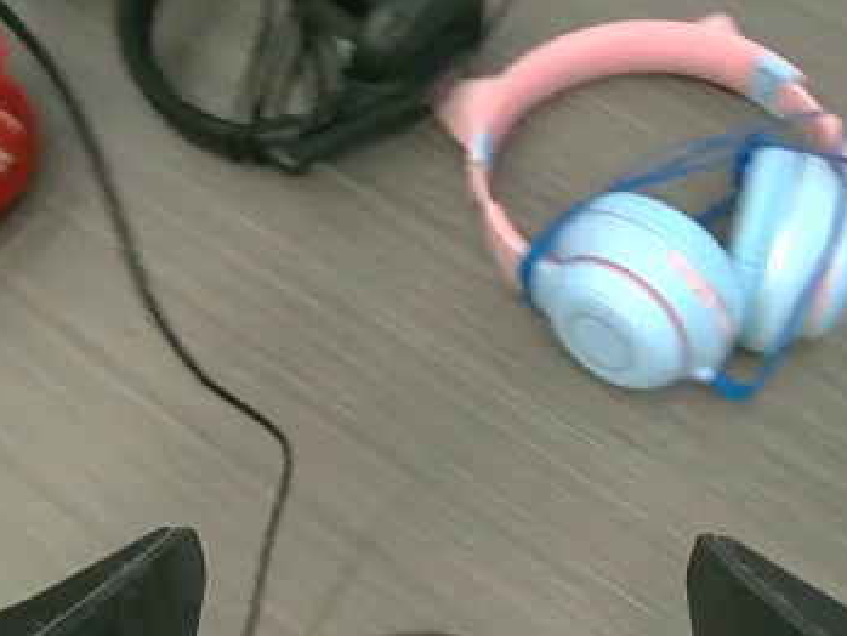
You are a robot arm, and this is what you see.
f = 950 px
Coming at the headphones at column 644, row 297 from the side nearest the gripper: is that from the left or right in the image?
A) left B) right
A
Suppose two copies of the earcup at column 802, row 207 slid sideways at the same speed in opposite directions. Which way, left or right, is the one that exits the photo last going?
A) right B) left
B
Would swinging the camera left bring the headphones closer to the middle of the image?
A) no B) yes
A
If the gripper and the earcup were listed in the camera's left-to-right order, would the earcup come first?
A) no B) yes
A
